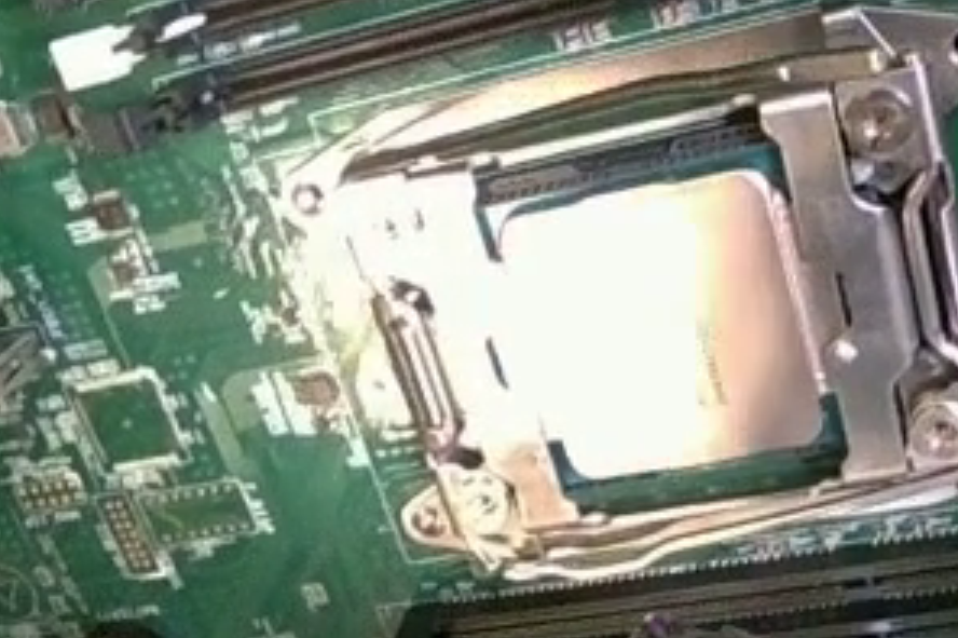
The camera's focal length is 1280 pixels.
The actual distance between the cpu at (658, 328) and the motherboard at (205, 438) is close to 8.1 centimeters.
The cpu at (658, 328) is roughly 4.3 centimeters across.
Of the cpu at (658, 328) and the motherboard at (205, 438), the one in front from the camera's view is the cpu.
